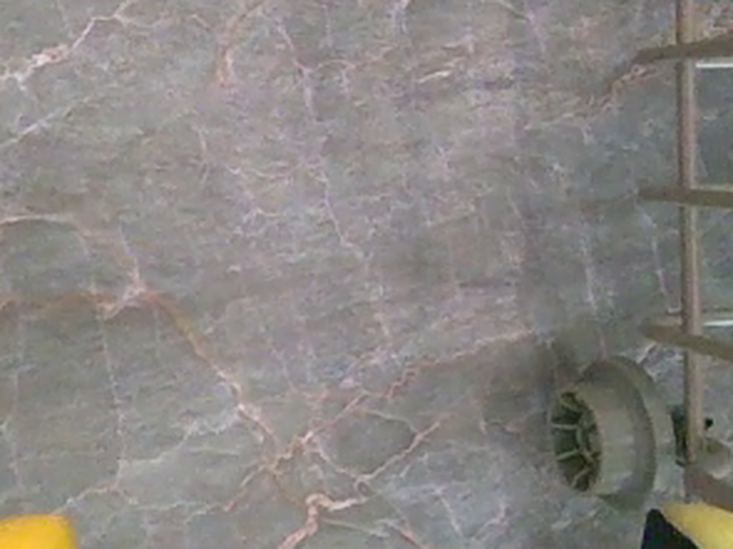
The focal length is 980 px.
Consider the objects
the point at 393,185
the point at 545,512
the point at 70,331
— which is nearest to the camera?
the point at 70,331

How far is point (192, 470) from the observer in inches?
8.70

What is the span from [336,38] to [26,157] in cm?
7.4

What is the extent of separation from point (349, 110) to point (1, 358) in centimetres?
9.4

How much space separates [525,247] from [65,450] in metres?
0.118

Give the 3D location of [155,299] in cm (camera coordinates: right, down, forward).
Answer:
(-4.6, 0.5, 21.4)

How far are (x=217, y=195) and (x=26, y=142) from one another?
0.042m

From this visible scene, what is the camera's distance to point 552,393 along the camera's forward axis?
25.0 cm

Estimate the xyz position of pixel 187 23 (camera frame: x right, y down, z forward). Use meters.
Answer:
(-0.039, -0.055, 0.210)

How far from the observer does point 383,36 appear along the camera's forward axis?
226mm

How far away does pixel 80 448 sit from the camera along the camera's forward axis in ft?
0.695

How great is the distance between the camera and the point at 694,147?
24.1 cm

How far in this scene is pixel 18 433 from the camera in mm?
207

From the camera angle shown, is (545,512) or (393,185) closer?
(393,185)

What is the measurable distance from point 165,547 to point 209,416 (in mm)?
30

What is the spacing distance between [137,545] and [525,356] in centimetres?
10.3

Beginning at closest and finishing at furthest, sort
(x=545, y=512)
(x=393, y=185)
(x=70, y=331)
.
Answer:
(x=70, y=331) < (x=393, y=185) < (x=545, y=512)

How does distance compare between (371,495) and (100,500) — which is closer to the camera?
(100,500)

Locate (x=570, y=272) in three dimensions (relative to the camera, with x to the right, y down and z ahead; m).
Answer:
(0.052, -0.001, 0.250)

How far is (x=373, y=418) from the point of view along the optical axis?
0.772 ft

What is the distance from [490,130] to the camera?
0.238 metres

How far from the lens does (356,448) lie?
0.234 meters
